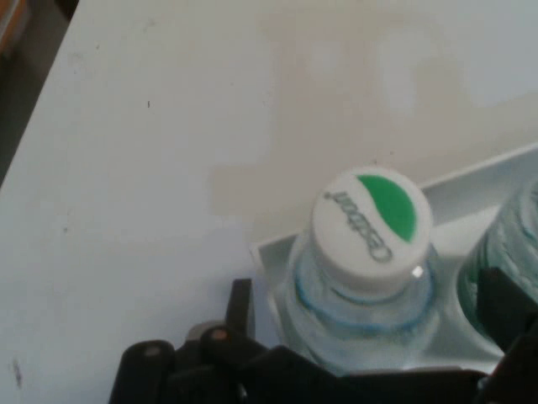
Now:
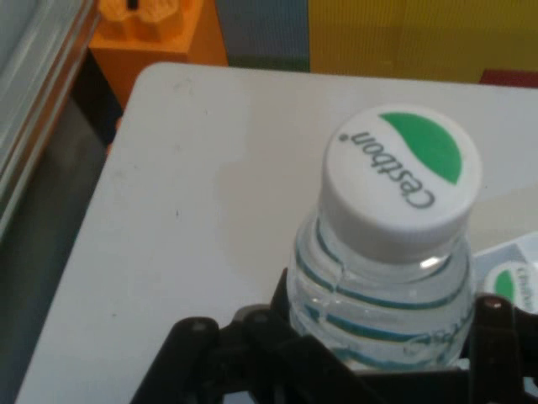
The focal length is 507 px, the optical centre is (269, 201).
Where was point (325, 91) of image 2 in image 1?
out of view
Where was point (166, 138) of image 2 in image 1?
[137, 14]
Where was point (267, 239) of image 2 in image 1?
[264, 139]
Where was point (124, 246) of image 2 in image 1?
[81, 148]
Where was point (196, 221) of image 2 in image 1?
[172, 118]
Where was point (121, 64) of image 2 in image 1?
out of view
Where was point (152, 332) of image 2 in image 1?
[114, 254]
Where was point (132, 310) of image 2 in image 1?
[90, 227]
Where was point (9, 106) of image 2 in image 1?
out of view
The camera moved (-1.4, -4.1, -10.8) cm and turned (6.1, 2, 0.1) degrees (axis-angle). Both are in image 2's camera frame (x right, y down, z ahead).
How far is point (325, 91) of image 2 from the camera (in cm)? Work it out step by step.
Same point in image 1: out of view, so can't triangulate
Depth ≈ 55.1 cm
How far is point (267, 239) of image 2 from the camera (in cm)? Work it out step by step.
Same point in image 1: (264, 139)
Lens distortion: small
Without the rotation = (264, 139) rotated by (-6.1, -2, -0.1) degrees = (246, 193)
Shift in y = 193 − 239 = -46 px
Pixels from centre = 193 − 201 = -8 px
Depth = (focal length × move down − pixels from centre × move ahead) / shift = (507 × (-4.1) − (-8) × (-10.8)) / (-46) = (-2078.7 − 86.4) / (-46) = -2165.1 / (-46) = 47.1 cm
